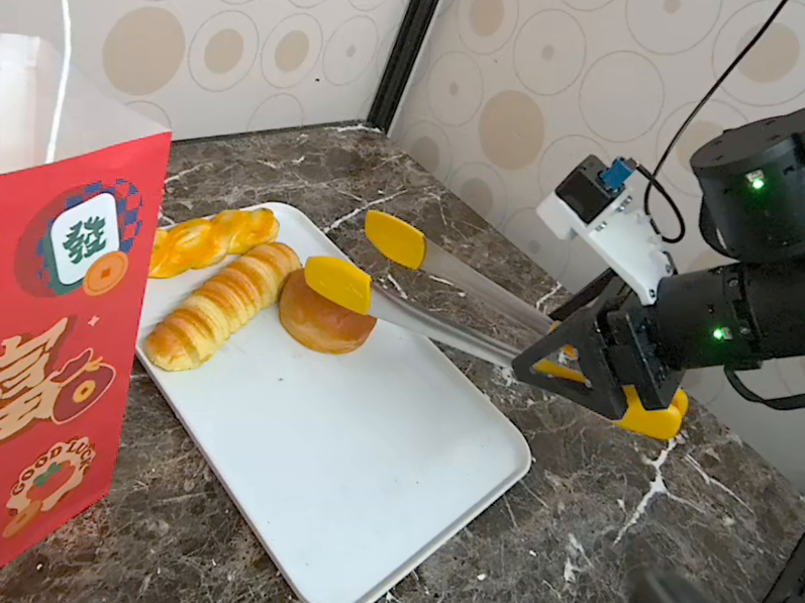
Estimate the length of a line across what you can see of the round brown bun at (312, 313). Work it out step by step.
Real span: about 8.6 cm
Edges: (281, 293), (359, 345)
Span in the image = sqrt((359 - 281)^2 + (345 - 293)^2) = 94 px
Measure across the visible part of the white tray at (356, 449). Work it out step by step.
Real span: about 24.5 cm
Edges: (269, 308), (432, 550)
Span in the image = sqrt((432 - 269)^2 + (550 - 308)^2) = 292 px
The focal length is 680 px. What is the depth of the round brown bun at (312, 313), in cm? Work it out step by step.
Distance from the camera = focal length * real span / span in the image = 680 * 8.6 / 94 = 62.2 cm
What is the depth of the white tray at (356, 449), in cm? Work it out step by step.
Distance from the camera = focal length * real span / span in the image = 680 * 24.5 / 292 = 57.1 cm
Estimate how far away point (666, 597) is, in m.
0.086
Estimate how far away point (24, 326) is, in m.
0.308
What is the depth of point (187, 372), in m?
0.569
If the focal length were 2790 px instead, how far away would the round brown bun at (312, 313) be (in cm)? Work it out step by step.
Distance from the camera = focal length * real span / span in the image = 2790 * 8.6 / 94 = 255.3 cm
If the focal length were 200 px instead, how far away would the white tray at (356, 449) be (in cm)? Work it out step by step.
Distance from the camera = focal length * real span / span in the image = 200 * 24.5 / 292 = 16.8 cm
